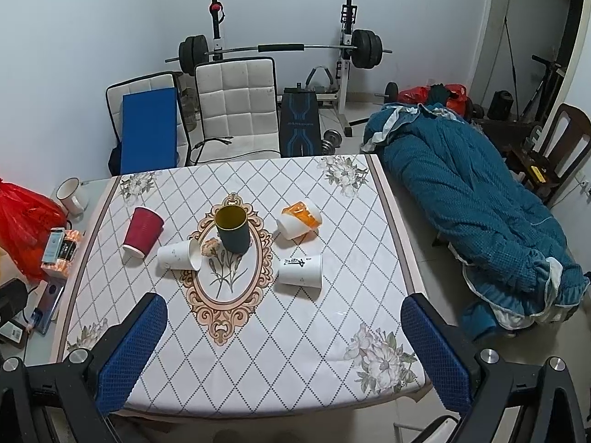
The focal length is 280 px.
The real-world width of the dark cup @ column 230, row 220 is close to 0.067 m.
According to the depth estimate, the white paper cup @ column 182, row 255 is 0.600 m from the camera.
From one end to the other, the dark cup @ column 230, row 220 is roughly 0.116 m.
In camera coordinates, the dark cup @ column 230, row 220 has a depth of 0.643 m.
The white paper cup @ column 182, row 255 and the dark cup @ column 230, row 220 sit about 0.138 m from each other.
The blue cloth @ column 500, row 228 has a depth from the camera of 1.045 m.
